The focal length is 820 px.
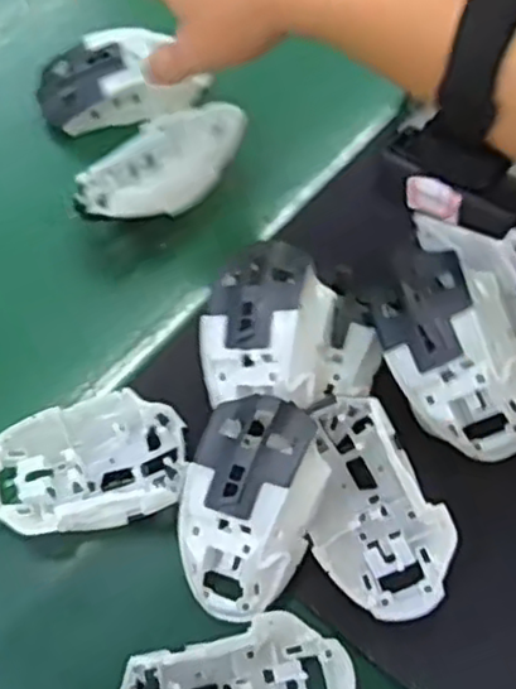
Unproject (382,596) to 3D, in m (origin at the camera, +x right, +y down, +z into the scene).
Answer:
(0.065, 0.132, 0.420)

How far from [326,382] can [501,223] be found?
120mm

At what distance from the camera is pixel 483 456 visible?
455mm

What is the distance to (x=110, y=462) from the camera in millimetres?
445

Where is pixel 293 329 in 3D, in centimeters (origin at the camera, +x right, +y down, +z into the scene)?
(1.8, -0.6, 42.7)

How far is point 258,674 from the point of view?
40.9 centimetres

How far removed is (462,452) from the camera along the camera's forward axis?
1.490ft

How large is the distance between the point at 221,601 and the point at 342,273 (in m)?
0.200

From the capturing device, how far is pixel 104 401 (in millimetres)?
444

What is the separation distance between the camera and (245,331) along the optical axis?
1.410ft

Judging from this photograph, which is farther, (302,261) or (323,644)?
(302,261)

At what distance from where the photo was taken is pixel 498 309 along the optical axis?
0.437 meters

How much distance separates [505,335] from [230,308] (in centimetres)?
14.2

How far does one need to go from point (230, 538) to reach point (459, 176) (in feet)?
0.655

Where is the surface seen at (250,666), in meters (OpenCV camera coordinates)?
(-0.004, 0.167, 0.411)

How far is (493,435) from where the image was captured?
0.448 metres

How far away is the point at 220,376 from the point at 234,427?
3.2 cm

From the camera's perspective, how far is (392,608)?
1.360 feet

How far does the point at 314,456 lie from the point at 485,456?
4.03 inches
